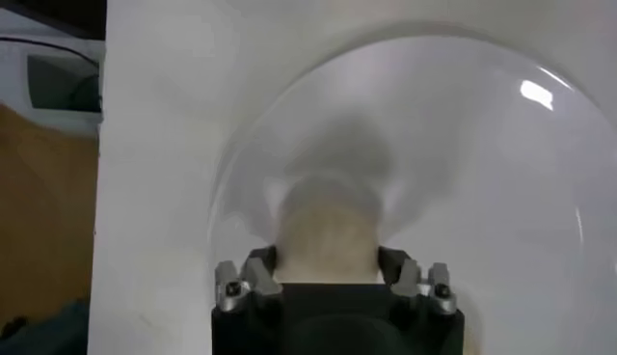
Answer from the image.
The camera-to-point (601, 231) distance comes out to 24 cm.
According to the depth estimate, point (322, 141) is 23 cm from the camera.
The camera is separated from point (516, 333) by 24 cm.
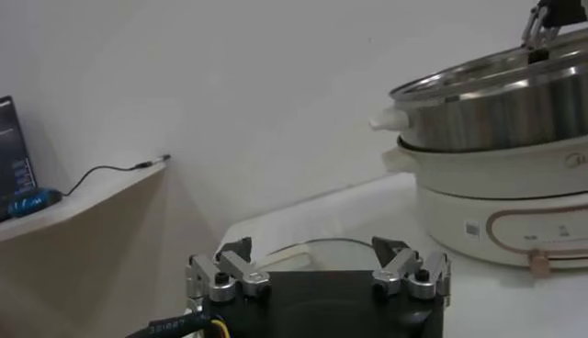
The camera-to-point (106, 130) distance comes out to 73 cm.
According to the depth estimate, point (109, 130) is 73 cm from the camera.
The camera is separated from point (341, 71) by 70 cm.
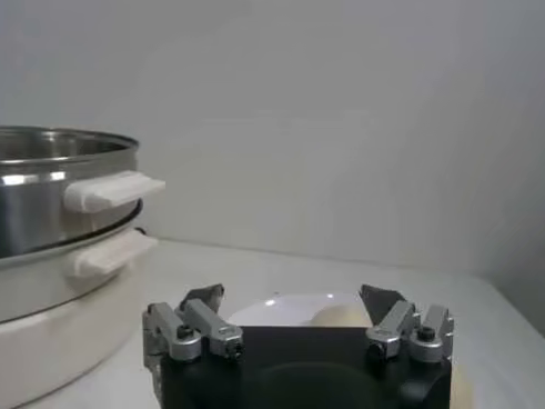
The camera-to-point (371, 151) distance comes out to 61 cm.
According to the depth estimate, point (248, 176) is 66 cm from the camera.
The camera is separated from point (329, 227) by 66 cm.
